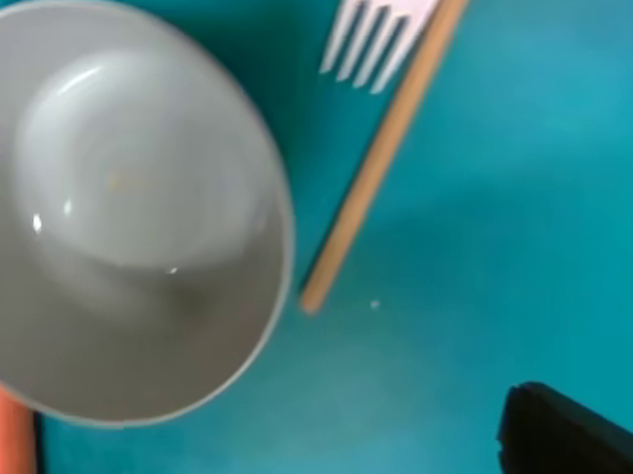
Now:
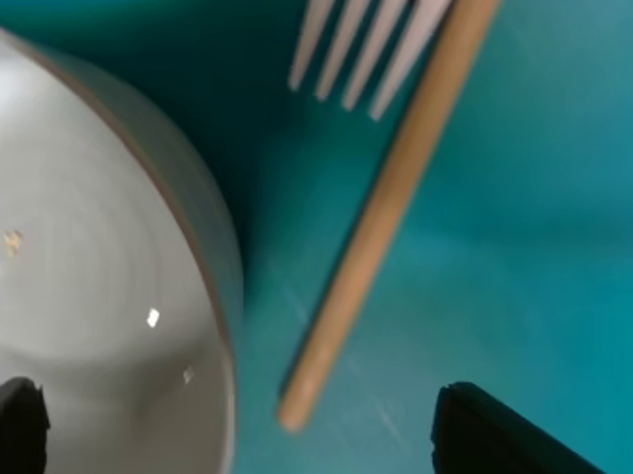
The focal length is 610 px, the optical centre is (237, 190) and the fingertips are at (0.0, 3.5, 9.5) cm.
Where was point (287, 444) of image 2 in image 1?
[306, 322]
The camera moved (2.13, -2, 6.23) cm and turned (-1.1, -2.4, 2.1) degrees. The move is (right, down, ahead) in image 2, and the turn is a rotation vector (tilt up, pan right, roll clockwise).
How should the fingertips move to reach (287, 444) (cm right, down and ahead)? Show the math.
Same point in image 1: (306, 322)
Lens distortion: small
With the camera's turn undone = (306, 322) rotated by (1.1, 2.4, -2.1) degrees = (336, 307)
Parallax in y = 307 - 444 = -137 px
Pixels from centre = 307 - 190 = 117 px
Depth = (focal length * move down - pixels from centre * move ahead) / parallax = (610 * (-2) - 117 * 6.23) / (-137) = (-1220 - 728.91) / (-137) = -1948.91 / (-137) = 14.2 cm
Right of the camera = (x - centre x) * depth / focal length = (287 - 237) * 14.2 / 610 = 1.2 cm
Down from the camera = (y - centre y) * depth / focal length = (444 - 190) * 14.2 / 610 = 5.9 cm
From the fingertips = (right, down, depth) - fingertips = (1.2, 5.9, 14.2) - (0.0, 3.5, 9.5) = (1.2, 2.4, 4.7) cm
Between the fingers? no
